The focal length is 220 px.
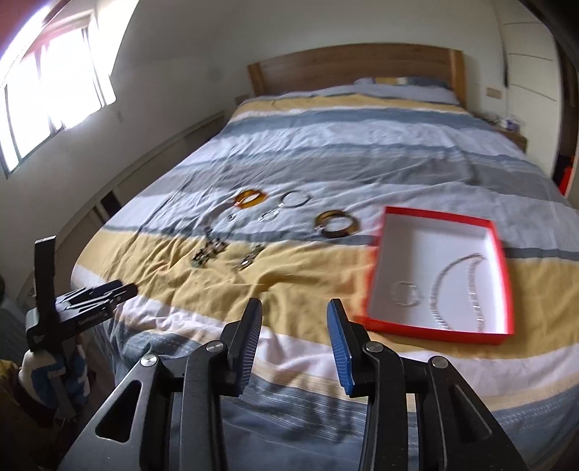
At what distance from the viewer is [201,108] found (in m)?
1.69

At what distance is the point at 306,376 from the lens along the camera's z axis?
217mm

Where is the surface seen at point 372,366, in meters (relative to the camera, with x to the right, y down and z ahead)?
(0.029, 0.044, 0.070)

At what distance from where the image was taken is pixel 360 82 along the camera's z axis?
1.34 metres

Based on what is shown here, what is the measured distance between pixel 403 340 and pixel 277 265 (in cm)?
21.6

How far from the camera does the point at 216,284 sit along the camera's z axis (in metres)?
0.34

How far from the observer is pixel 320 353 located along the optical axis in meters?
0.24

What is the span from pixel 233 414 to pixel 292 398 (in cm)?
7.6

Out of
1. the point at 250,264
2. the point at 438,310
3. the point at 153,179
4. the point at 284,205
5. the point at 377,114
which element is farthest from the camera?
the point at 153,179

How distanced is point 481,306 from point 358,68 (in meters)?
1.86

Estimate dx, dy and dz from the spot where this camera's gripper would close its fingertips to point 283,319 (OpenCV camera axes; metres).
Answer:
(-0.016, 0.058, 0.155)

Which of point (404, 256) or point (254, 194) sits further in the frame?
point (254, 194)

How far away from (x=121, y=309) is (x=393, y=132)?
0.99 m

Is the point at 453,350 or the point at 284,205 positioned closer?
the point at 453,350

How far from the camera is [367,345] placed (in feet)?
0.26

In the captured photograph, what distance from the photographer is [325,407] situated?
190mm

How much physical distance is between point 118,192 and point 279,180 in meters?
1.31

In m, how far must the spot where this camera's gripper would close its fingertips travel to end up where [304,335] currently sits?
0.15

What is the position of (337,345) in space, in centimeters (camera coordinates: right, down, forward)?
(1.9, 4.4, 9.1)

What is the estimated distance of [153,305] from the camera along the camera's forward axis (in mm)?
349

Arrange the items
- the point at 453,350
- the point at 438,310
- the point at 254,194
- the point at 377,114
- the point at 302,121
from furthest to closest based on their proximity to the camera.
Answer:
the point at 302,121, the point at 377,114, the point at 254,194, the point at 438,310, the point at 453,350

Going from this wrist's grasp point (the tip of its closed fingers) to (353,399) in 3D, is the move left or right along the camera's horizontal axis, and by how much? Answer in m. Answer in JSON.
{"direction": "right", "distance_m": 0.060}

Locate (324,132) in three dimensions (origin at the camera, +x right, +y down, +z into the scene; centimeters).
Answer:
(11.7, -45.8, 80.8)

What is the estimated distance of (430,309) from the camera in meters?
0.25

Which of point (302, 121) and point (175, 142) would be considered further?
point (175, 142)

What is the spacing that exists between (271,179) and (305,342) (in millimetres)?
448

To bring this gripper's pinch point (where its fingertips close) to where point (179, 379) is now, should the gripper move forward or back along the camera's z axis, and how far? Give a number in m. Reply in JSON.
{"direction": "back", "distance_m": 0.069}
